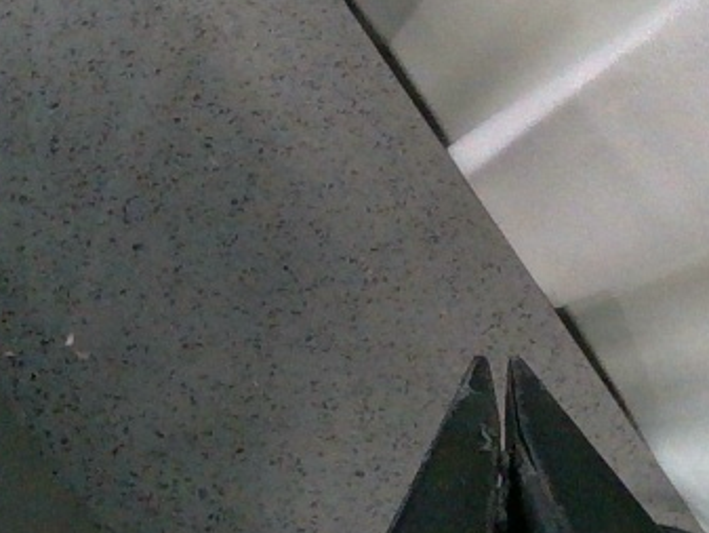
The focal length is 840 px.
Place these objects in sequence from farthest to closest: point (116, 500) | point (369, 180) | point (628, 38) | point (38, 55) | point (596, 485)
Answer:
point (369, 180) → point (38, 55) → point (116, 500) → point (628, 38) → point (596, 485)

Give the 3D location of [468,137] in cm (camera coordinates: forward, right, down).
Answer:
(39.8, 5.5, -6.2)

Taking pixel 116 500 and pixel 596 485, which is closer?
pixel 596 485

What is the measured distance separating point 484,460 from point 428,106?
14.06 inches

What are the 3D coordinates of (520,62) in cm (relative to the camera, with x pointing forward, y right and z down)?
(36.2, 7.4, -9.1)

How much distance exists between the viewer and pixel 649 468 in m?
0.397

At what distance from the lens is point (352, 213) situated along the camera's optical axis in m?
0.375

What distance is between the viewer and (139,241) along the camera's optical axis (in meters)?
0.337

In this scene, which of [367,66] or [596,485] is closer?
[596,485]

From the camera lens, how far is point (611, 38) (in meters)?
0.292

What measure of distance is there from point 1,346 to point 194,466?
8.2 cm

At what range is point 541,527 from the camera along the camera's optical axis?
75 millimetres

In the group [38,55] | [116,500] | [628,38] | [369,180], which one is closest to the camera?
[628,38]

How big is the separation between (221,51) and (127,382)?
0.149 meters

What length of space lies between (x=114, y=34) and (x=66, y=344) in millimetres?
132

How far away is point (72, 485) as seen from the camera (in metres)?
0.305

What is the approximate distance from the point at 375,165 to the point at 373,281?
0.182 ft

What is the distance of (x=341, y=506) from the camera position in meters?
0.339

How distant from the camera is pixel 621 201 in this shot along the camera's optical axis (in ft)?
1.073

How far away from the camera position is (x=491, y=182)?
1.274ft

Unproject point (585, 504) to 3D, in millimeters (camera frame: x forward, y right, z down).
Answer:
(74, 20, 21)

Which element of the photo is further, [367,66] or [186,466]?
[367,66]

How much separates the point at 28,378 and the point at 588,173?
0.225 metres
